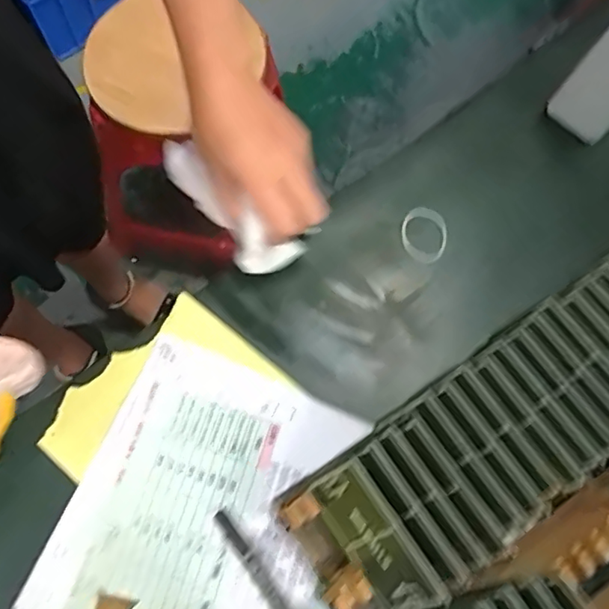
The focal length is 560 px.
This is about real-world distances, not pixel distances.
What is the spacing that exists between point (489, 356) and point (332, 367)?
13.6 centimetres

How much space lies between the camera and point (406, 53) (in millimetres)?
1463

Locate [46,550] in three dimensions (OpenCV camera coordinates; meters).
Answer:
(-0.178, 0.169, 0.385)

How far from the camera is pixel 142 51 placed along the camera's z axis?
2.632ft

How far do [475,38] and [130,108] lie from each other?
40.63 inches

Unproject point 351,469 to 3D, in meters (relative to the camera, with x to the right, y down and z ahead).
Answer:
(0.025, 0.090, 0.320)

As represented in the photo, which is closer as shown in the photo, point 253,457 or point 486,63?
point 253,457

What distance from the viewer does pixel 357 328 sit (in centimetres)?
44.9

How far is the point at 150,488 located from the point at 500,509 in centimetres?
23.3

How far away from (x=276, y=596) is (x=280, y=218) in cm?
25.4

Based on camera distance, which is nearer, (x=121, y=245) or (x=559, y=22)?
(x=121, y=245)

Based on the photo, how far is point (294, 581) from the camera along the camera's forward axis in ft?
1.296

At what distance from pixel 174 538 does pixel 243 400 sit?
0.105 metres

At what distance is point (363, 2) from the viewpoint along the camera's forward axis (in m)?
1.580

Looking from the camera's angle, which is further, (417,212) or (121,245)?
(121,245)

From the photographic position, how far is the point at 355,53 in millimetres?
1483

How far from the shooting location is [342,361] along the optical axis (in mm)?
444

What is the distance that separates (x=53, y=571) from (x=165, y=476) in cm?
9.5

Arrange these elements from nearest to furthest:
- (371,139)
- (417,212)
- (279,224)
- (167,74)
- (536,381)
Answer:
(536,381), (279,224), (417,212), (167,74), (371,139)

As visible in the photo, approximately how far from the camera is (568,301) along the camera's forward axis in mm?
353

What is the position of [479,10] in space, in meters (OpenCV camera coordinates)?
(0.475, -0.808, 1.545)

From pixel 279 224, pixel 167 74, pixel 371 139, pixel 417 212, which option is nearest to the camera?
pixel 279 224

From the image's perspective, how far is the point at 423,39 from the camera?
4.797 ft
